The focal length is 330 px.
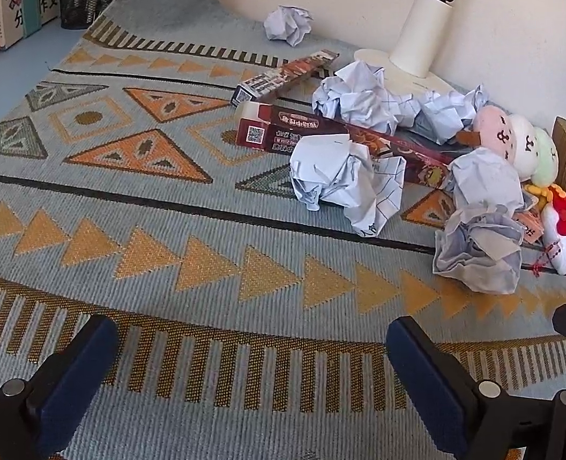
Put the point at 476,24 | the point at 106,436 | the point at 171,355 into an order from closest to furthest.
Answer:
1. the point at 106,436
2. the point at 171,355
3. the point at 476,24

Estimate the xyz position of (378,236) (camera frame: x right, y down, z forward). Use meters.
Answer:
(0.052, 0.003, 0.176)

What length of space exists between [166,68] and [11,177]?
15.9 centimetres

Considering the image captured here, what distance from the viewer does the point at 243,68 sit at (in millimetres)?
265

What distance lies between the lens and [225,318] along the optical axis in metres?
0.13

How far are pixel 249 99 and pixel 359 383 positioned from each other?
180 millimetres

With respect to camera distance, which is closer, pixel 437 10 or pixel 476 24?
pixel 437 10

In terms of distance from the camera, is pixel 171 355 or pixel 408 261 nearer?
pixel 171 355

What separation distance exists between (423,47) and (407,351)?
34.2 centimetres

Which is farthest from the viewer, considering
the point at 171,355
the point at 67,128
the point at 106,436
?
the point at 67,128

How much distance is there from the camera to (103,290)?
0.384ft

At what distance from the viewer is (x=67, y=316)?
0.346 feet

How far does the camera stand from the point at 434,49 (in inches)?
12.14

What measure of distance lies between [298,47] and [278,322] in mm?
315

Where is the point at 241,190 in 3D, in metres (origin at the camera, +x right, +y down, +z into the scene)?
(-0.021, -0.021, 0.171)

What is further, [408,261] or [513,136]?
[513,136]

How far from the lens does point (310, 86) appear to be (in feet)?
0.89

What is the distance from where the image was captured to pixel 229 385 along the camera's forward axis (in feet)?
0.36

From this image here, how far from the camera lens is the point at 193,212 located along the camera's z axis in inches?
6.08

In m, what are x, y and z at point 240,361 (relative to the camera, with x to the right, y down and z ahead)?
(-0.015, 0.050, 0.116)

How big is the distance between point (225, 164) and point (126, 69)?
14.4cm

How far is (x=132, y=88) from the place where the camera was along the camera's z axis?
21.0 cm

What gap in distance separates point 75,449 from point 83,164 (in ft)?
0.47
